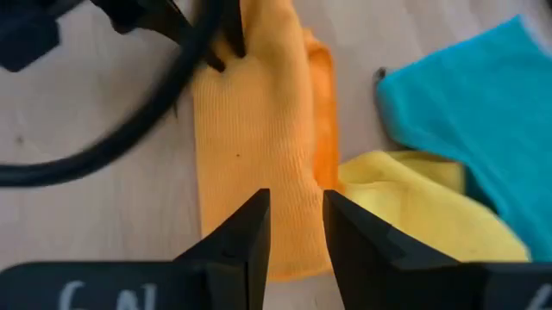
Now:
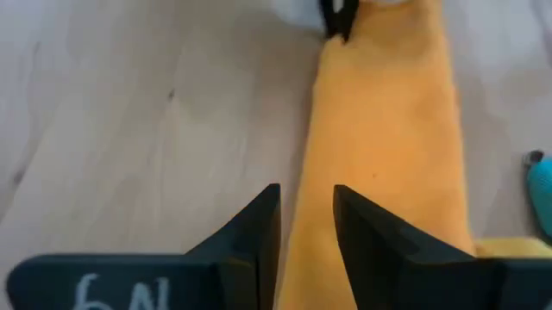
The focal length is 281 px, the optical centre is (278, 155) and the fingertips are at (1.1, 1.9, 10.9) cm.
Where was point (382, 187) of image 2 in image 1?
[249, 164]
